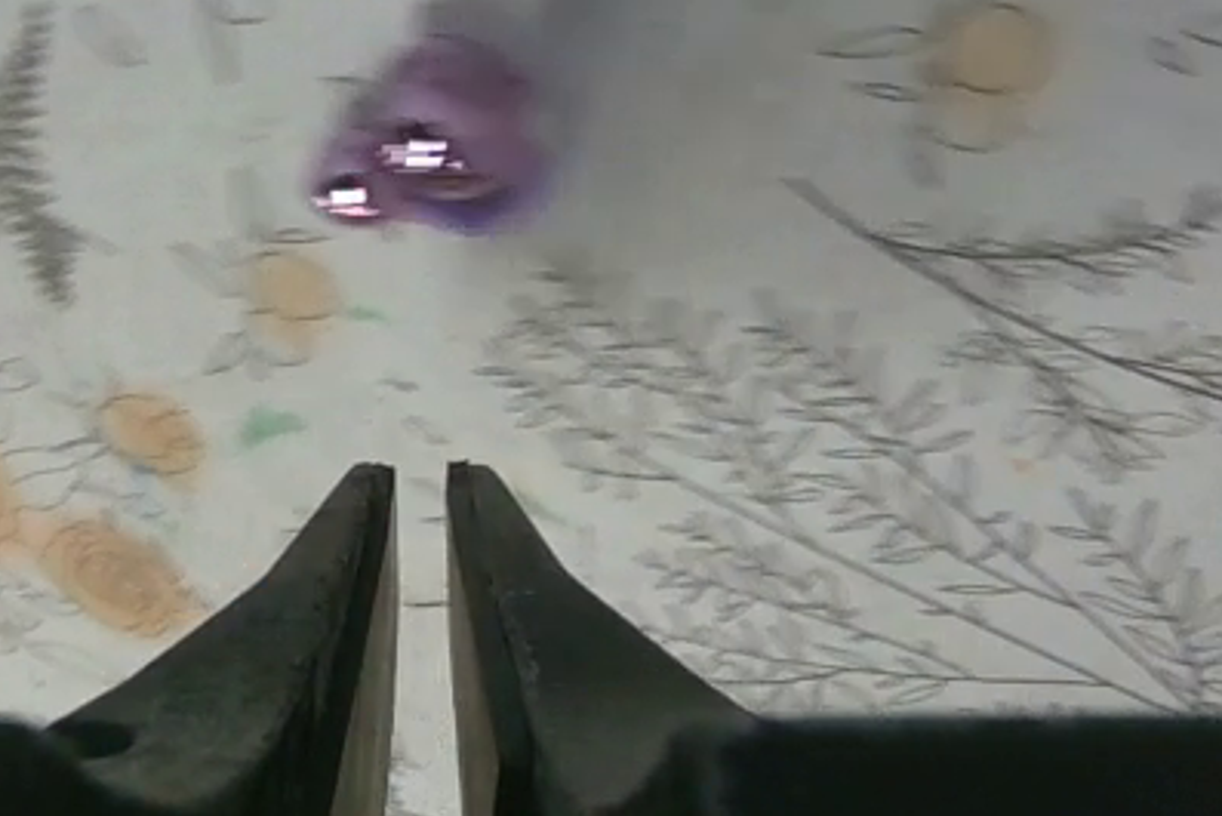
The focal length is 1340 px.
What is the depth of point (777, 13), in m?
0.140
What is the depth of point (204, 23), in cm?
16.6
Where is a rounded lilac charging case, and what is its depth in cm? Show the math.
Location: (438, 149)
Endpoints: (426, 224), (443, 34)
Size in the image = √((443 − 426)² + (224 − 34)²) = 191 px
True size ≈ 2.3 cm
Depth = focal length × true size / size in the image = 1340 × 2.3 / 191 = 16.1 cm
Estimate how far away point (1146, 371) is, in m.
0.147
